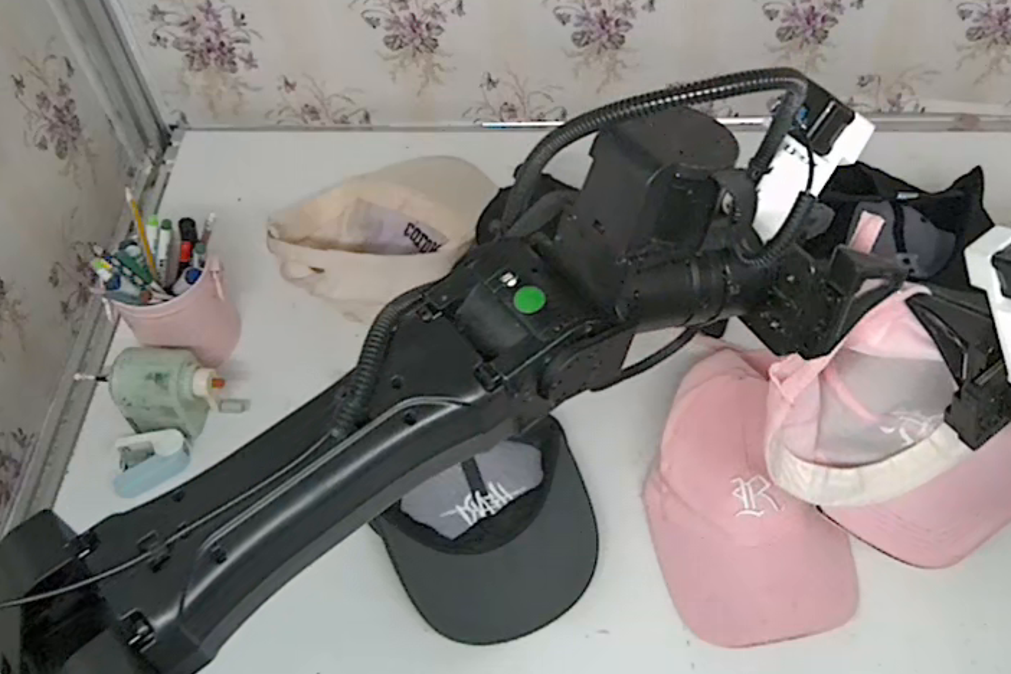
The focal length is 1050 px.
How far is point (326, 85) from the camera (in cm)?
122.9
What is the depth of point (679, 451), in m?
0.91
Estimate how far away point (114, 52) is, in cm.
115.3
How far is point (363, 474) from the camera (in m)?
0.46
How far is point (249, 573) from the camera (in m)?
0.44
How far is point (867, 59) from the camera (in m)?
1.24
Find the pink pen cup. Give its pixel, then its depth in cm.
(160, 280), 99.0 cm
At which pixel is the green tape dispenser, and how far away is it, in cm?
(160, 391), 92.5 cm
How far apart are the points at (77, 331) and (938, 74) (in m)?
1.01
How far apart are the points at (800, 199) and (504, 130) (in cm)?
67.1
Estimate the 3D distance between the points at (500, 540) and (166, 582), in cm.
51.3
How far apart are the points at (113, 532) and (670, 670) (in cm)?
54.2
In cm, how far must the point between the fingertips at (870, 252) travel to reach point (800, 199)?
5.6
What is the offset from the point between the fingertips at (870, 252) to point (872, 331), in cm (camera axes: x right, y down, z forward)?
1.9, 5.8, 7.8
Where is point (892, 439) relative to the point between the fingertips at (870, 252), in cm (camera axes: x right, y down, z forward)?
4.8, 14.6, 13.6
